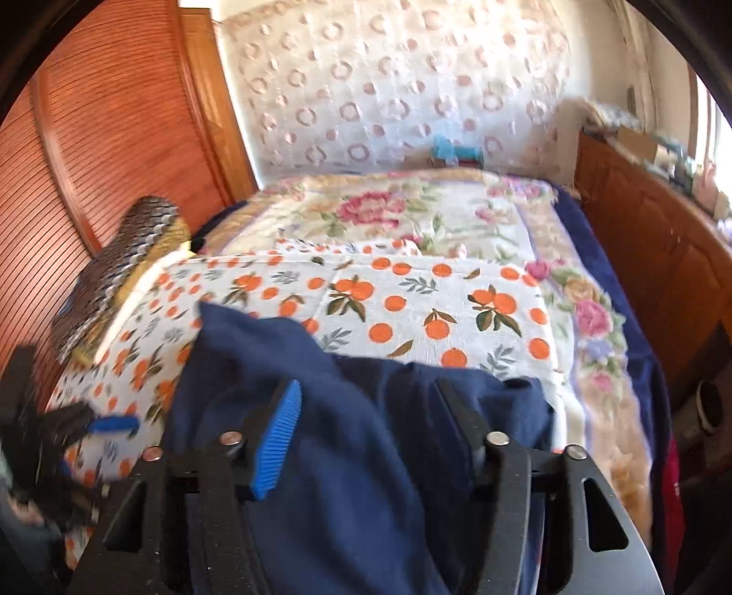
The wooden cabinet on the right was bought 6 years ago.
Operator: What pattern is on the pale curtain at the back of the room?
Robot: Rows of rings or circles
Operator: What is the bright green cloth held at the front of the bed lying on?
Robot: The cloth at the front is dark navy blue, not bright green, and it lies over the orange-printed sheet.
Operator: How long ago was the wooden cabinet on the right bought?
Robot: 6 years ago
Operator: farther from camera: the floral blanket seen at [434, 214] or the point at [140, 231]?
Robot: floral blanket seen at [434, 214]
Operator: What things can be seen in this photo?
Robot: A bed with printed covers, dark blue cloth, a pillow, a curtain, wooden cabinets and black gripper parts are in view.
